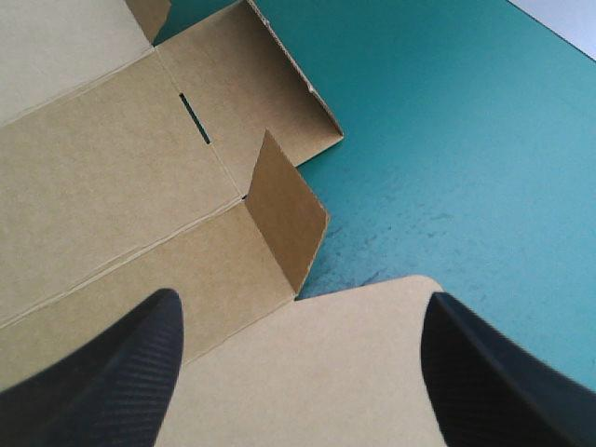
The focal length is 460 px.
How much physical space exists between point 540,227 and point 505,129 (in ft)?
0.299

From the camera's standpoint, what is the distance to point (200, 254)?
14.75 inches

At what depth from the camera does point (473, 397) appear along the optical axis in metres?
0.092

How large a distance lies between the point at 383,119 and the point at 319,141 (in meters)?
0.061

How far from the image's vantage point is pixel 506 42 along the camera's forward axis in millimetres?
439

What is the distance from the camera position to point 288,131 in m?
0.412

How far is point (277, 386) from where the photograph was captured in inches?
13.42

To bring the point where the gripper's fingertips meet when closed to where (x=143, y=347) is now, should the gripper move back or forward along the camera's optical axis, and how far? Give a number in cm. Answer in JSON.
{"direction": "back", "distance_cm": 2.7}

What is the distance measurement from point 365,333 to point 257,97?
22.9cm

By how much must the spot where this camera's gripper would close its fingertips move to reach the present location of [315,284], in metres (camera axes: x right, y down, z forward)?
(0.013, 0.034, 0.243)

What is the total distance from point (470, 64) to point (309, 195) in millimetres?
239

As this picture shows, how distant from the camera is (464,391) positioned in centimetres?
9.6

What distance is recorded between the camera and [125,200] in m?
0.394

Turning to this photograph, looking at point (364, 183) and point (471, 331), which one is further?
point (364, 183)

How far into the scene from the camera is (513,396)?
7.6cm

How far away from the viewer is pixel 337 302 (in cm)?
36.0

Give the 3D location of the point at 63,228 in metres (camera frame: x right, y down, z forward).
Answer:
(-0.195, 0.022, 0.387)

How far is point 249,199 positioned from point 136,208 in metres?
0.097

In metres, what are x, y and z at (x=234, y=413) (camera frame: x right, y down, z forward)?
(-0.045, 0.154, 0.335)

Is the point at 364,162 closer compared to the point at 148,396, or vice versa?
the point at 148,396

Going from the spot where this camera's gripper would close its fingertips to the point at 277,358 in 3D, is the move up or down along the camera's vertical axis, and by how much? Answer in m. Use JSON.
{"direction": "down", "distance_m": 0.086}

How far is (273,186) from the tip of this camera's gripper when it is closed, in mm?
221

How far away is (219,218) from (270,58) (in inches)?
6.52

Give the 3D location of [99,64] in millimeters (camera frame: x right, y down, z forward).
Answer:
(-190, -132, 445)
